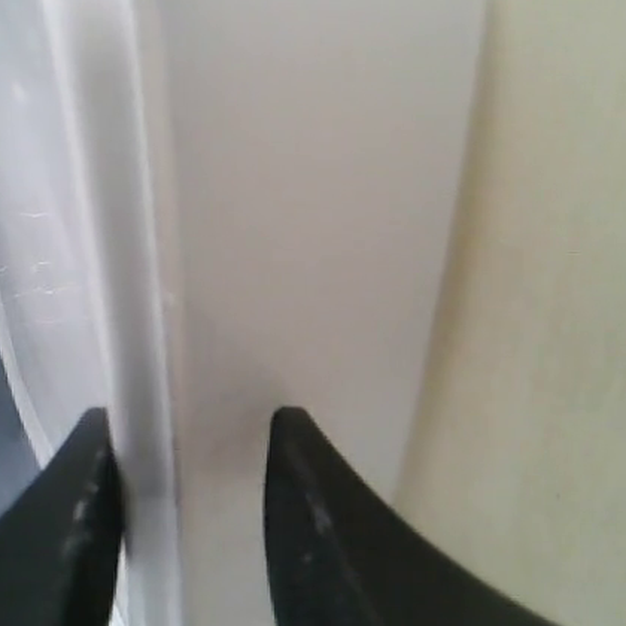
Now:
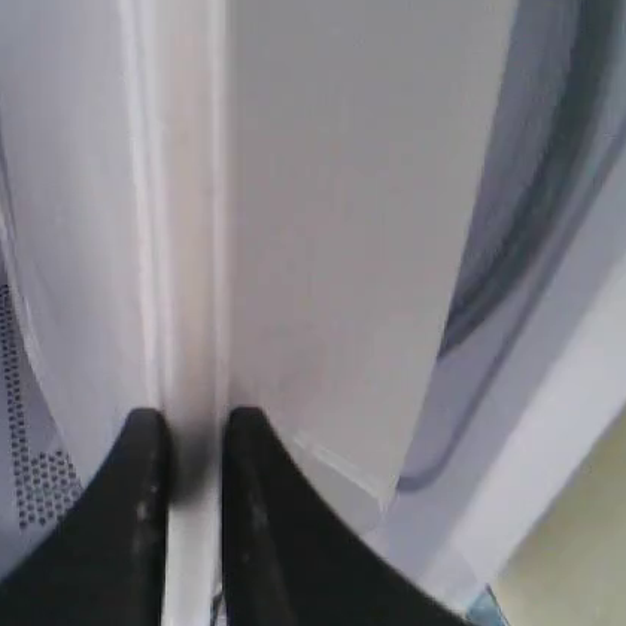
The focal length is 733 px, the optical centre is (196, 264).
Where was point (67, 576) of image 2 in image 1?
on the gripper
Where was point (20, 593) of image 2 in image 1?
on the gripper
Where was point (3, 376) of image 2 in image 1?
out of view
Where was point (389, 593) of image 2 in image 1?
on the gripper
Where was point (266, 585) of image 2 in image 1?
on the gripper
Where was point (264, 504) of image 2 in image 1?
on the gripper
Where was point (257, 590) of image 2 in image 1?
on the gripper
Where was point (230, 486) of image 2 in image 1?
on the gripper
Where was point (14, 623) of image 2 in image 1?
on the gripper
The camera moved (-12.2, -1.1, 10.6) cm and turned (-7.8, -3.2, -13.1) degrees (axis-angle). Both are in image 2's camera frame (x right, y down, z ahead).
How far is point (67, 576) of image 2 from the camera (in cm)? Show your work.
Same point in image 1: it moves with the camera, so can't triangulate
Depth by eye ≈ 7.1 cm
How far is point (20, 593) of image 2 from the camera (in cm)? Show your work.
Same point in image 1: it moves with the camera, so can't triangulate
Depth by eye ≈ 6.8 cm
